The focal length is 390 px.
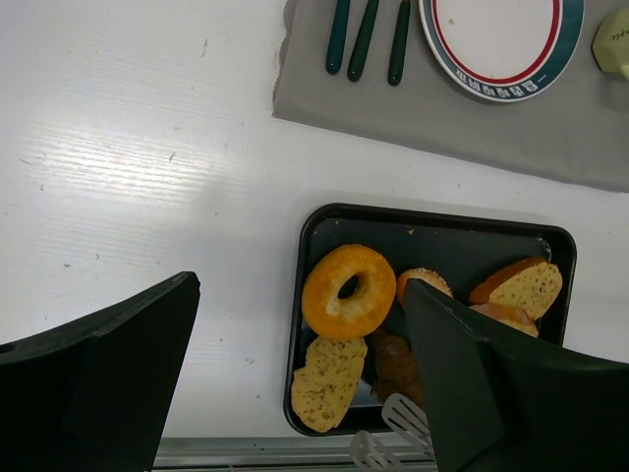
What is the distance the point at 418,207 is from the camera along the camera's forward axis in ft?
1.377

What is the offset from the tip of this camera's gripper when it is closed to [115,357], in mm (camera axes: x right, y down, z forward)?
(-40, 11, -61)

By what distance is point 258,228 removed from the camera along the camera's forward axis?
377 mm

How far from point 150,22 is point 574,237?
52.6 centimetres

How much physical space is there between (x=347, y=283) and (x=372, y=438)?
0.603ft

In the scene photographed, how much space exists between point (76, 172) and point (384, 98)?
0.293 m

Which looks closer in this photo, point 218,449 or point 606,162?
point 218,449

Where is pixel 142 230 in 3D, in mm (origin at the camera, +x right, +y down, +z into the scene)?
(-156, -8, 349)

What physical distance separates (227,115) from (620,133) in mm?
470

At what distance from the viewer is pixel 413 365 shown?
0.388 metres

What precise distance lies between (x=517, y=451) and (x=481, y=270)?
16.09 inches

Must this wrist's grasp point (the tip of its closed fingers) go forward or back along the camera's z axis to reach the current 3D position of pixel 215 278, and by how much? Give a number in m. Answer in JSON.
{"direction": "forward", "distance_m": 0.222}

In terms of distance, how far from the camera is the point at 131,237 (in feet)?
1.140

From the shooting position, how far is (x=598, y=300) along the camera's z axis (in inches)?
19.84

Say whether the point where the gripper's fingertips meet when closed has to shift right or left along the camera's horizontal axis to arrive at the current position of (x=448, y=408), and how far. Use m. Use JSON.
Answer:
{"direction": "right", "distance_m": 0.042}

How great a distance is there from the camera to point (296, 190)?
1.253 feet

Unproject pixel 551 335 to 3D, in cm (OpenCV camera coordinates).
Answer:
(29.2, 11.8, 47.1)

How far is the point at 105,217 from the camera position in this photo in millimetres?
340

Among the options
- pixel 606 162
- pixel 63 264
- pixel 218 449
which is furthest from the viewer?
pixel 606 162

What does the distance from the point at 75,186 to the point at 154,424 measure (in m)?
0.289

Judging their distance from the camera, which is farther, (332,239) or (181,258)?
(332,239)

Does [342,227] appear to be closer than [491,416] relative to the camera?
No

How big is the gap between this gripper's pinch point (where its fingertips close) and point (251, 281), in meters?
0.239

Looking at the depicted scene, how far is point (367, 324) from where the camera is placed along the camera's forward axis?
1.212 feet

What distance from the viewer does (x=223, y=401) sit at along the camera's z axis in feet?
1.272

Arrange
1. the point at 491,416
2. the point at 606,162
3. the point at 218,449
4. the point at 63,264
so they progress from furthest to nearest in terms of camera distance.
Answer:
the point at 606,162 → the point at 218,449 → the point at 63,264 → the point at 491,416

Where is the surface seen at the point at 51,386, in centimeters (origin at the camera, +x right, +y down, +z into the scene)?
(-4.6, 2.6, 6.7)
